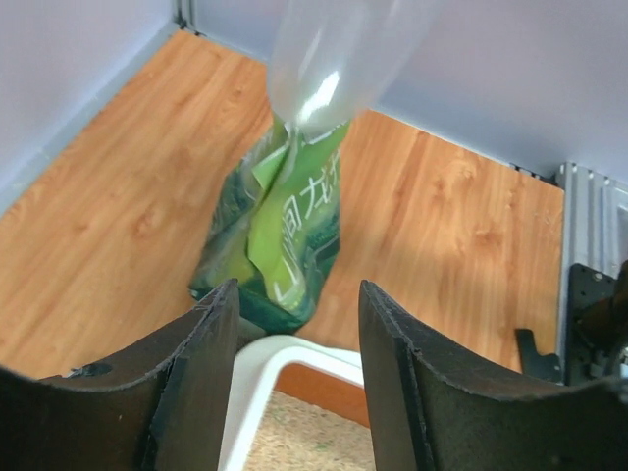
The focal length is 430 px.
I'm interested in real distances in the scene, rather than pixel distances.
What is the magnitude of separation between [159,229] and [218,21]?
44.1 cm

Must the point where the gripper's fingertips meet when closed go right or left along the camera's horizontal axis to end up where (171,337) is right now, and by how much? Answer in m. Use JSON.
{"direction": "left", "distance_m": 0.026}

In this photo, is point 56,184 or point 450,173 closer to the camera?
point 56,184

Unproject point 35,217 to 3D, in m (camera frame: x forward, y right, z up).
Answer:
(0.504, -0.339, 0.022)

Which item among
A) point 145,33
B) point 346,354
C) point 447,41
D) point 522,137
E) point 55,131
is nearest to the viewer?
point 346,354

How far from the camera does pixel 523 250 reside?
2.078ft

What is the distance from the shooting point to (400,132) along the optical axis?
2.307 ft

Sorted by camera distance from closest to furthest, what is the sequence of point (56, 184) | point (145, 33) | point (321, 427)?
point (321, 427), point (56, 184), point (145, 33)

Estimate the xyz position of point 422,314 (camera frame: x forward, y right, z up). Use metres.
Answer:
(0.547, 0.139, -0.102)

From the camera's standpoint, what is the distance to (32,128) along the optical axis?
543mm

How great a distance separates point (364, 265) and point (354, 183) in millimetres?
134

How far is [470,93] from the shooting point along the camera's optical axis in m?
0.71

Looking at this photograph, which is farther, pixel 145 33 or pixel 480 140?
pixel 480 140

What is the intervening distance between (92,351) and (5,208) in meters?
0.22

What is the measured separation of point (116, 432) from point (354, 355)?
0.35 meters

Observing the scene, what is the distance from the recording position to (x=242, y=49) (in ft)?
2.61

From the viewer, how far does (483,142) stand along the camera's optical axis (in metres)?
0.78

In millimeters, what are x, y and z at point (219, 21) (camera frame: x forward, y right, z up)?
(757, -170, 385)

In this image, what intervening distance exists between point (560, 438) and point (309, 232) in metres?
0.36

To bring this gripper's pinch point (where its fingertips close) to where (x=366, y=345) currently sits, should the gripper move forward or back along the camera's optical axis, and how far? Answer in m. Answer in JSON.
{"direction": "back", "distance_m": 0.021}

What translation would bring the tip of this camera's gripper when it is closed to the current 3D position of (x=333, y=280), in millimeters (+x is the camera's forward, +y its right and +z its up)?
(396, 30, -39)

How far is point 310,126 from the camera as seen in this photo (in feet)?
1.07

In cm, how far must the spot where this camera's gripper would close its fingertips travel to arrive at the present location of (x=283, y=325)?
24.4

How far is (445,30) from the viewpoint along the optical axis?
2.110 ft

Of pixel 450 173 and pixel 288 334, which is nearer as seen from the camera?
pixel 288 334

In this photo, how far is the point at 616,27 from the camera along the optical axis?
22.37 inches

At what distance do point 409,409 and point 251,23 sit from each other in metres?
0.78
